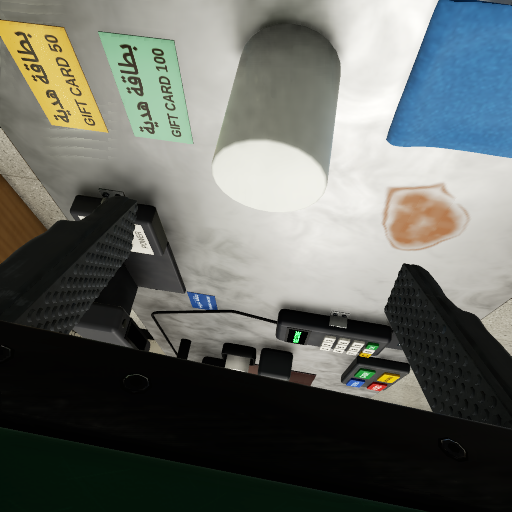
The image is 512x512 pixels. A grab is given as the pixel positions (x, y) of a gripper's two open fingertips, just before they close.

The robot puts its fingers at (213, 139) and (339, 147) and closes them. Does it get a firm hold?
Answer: Yes

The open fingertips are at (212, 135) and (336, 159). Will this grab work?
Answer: Yes

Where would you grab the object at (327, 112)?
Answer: [[212, 133], [337, 158]]

